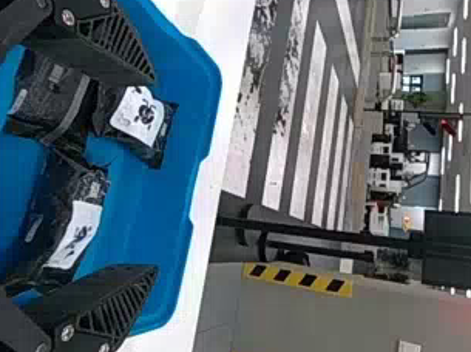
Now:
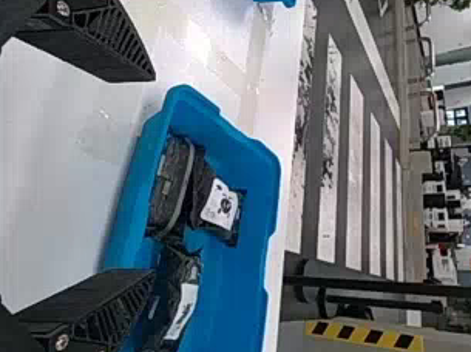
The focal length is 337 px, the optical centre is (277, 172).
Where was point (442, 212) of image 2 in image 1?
[385, 172]
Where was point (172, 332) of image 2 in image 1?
[58, 259]
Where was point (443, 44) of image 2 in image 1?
[412, 6]
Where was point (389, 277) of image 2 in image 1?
[329, 228]
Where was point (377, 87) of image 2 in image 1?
[342, 40]
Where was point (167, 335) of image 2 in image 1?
[50, 262]
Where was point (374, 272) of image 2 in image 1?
[315, 222]
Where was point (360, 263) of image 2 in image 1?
[303, 213]
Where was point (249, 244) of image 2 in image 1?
[176, 168]
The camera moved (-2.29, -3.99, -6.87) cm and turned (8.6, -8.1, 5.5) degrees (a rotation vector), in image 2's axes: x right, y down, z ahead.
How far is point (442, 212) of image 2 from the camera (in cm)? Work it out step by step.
Same point in image 1: (385, 172)
Lens distortion: small
With the camera's turn undone = (385, 172) rotated by (-8.6, 8.1, -5.5) degrees = (444, 211)
Parallax in x = 444 - 442 = 2 px, too small to triangulate
Depth ≈ 877.7 cm
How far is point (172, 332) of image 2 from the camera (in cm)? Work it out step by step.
Same point in image 1: (58, 259)
Lens distortion: small
With the camera's turn undone = (58, 259) rotated by (-8.6, 8.1, -5.5) degrees = (122, 325)
Parallax in x = 122 - 172 = -50 px
Pixels from centre = 122 - 277 = -155 px
Depth = (focal length * move right - pixels from centre * move ahead) / parallax = (337 * (-2.29) - (-155) * (-6.87)) / (-50) = (-771.73 - 1064.85) / (-50) = -1836.58 / (-50) = 36.7 cm
